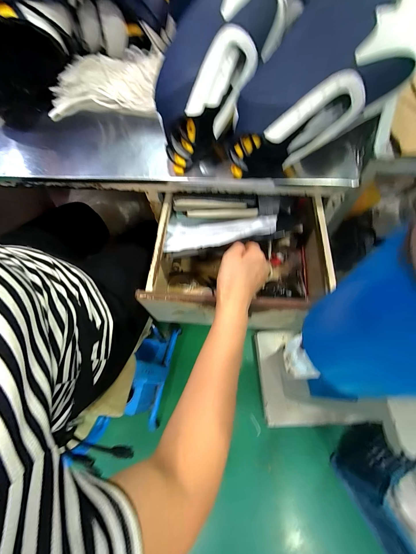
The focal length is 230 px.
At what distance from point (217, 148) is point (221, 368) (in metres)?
0.387

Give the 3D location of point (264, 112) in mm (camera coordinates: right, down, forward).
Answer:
(79, -227, 317)

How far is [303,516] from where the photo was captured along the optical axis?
0.841 metres

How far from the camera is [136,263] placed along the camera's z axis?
0.479 meters

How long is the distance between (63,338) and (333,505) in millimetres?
1097

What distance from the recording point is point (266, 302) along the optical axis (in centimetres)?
34.2

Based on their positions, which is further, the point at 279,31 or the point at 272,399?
the point at 272,399

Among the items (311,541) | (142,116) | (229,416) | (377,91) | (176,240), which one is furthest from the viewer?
(311,541)

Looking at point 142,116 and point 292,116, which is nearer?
point 292,116

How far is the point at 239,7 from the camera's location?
30.5cm

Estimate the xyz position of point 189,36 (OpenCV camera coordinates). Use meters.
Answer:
(-0.025, -0.329, 0.313)

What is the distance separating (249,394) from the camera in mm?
921

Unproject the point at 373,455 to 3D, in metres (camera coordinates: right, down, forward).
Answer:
(0.537, 0.581, 0.744)

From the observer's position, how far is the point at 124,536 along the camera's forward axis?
15.9 cm

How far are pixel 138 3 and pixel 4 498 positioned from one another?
767 mm

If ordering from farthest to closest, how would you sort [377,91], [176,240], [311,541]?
[311,541] > [176,240] > [377,91]

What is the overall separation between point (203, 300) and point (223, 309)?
0.211 feet

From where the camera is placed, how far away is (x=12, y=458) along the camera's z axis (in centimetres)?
13.7

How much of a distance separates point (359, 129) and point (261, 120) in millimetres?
219

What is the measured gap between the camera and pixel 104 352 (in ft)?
1.219

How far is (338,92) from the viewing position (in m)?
0.289

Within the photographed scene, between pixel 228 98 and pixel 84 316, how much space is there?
15.87 inches

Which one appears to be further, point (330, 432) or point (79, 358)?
point (330, 432)
